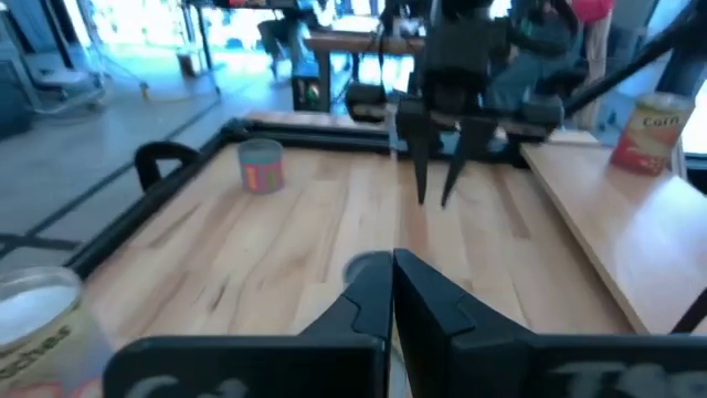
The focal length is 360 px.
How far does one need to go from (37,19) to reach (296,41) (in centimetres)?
251.8

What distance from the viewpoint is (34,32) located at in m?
3.450

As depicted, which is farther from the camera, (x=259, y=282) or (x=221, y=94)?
(x=221, y=94)

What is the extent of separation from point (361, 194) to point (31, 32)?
4573mm

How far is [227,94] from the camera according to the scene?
3681 millimetres

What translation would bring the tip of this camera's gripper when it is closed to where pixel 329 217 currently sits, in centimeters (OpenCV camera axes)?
(-4.7, 0.1, 37.1)

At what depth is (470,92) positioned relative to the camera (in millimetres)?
298

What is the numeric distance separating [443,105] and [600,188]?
12.32 inches

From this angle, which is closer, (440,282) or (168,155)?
(440,282)

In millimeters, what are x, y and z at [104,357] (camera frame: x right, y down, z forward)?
(-184, 113, 258)

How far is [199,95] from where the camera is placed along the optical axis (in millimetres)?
3622

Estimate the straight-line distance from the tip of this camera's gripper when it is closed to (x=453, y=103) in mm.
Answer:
230

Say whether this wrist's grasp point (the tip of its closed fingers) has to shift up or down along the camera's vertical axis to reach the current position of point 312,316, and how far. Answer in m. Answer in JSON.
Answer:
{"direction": "down", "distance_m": 0.090}

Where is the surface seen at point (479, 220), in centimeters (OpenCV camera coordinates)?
(16.7, 2.4, 48.6)

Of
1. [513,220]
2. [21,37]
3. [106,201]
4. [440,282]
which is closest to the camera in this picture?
[440,282]

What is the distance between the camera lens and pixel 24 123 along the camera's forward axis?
2.804 metres

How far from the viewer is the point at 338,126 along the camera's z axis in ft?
2.371

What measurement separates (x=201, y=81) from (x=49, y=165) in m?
2.049

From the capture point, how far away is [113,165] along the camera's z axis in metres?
2.366

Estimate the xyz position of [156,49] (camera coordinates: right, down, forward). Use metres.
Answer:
(-2.399, -1.832, 4.237)

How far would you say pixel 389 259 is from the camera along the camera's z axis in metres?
0.099

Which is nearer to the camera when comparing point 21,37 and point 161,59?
point 21,37

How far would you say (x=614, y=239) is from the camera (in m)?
0.384

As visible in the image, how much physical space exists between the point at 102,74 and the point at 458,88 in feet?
14.532

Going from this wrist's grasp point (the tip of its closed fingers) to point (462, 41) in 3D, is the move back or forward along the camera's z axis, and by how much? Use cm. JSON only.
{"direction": "forward", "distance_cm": 15.2}

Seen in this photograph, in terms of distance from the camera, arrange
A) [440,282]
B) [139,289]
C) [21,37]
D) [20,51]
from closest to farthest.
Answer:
[440,282] < [139,289] < [20,51] < [21,37]

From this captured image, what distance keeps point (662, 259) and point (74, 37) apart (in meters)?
5.062
